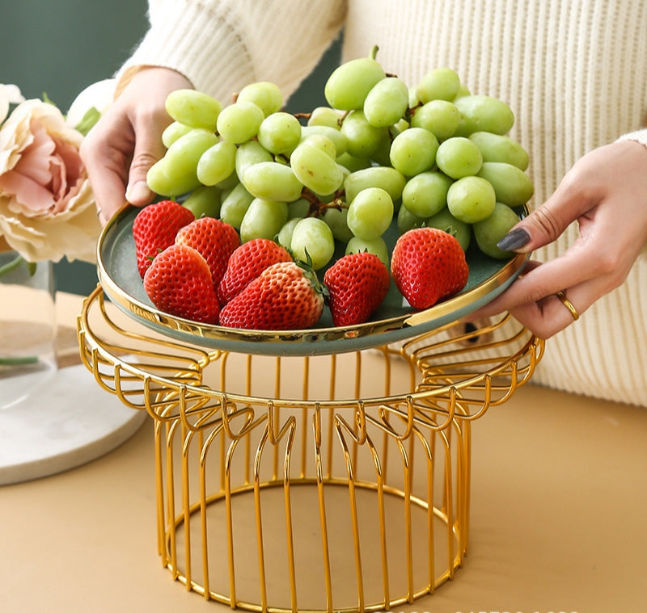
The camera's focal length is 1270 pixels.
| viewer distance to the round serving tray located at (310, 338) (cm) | 60.4 |
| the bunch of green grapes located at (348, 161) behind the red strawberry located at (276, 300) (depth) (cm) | 10.3 |
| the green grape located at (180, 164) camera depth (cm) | 71.0 |
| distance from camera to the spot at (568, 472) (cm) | 80.2 |
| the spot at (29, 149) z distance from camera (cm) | 81.1 |
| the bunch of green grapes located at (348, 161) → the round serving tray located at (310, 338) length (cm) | 15.8 |
